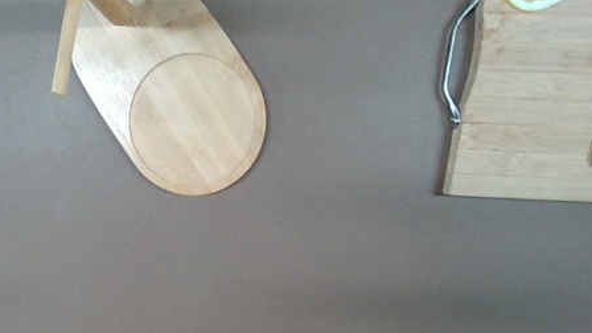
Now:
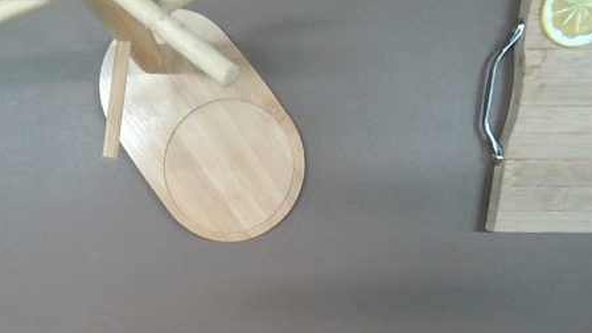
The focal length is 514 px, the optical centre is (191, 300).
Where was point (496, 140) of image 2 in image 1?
[454, 103]
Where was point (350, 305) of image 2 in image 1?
[309, 264]
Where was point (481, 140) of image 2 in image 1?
[441, 103]
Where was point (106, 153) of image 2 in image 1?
[54, 89]
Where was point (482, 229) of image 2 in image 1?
[440, 192]
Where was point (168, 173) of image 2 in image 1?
[133, 126]
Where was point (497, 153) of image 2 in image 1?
[455, 117]
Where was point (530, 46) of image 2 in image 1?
[489, 9]
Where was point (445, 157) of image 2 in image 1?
[405, 120]
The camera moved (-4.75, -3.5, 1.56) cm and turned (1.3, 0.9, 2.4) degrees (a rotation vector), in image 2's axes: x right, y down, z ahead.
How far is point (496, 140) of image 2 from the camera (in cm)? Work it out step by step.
In image 1: (454, 103)
Lens distortion: small
With the camera's turn undone = (454, 103) rotated by (-1.3, -0.9, -2.4) degrees = (434, 107)
Shift in x = 434 - 496 = -62 px
Pixels from centre = 434 - 191 = 243 px
Depth = (focal length * move right - pixels from centre * move ahead) / shift = (514 * (-4.75) - 243 * 1.56) / (-62) = (-2441.5 - 379.08) / (-62) = -2820.58 / (-62) = 45.5 cm
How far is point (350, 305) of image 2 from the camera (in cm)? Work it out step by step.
In image 1: (309, 264)
Lens distortion: small
With the camera's turn undone = (309, 264) rotated by (-1.3, -0.9, -2.4) degrees = (299, 271)
Shift in x = 299 - 350 = -51 px
Pixels from centre = 299 - 191 = 108 px
Depth = (focal length * move right - pixels from centre * move ahead) / shift = (514 * (-4.75) - 108 * 1.56) / (-51) = (-2441.5 - 168.48) / (-51) = -2609.98 / (-51) = 51.2 cm
